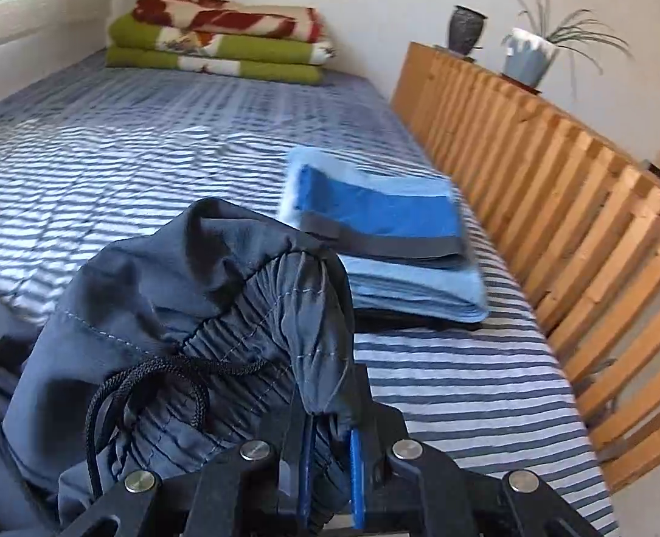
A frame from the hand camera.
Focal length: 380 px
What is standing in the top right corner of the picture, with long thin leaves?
It is a potted plant.
which one is more distant the spot at pixel <538, 172> or the slatted wooden rail seen at <603, 221>
Use a full sentence.
Of the two, the spot at pixel <538, 172> and the slatted wooden rail seen at <603, 221>, the farther is the spot at pixel <538, 172>.
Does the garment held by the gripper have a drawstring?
Yes, a black drawstring cord hangs from its gathered waistband.
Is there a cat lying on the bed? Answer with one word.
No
